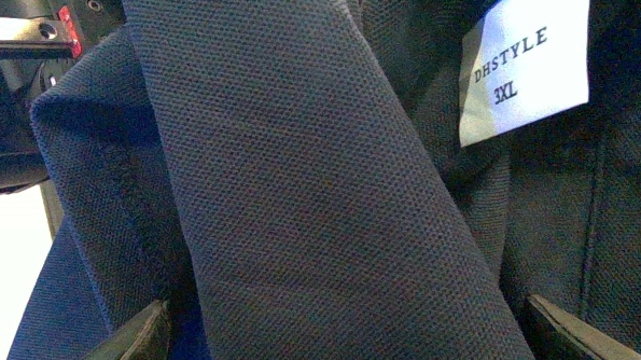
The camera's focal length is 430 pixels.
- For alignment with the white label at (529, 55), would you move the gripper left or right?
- right
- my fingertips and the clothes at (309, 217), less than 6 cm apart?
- yep
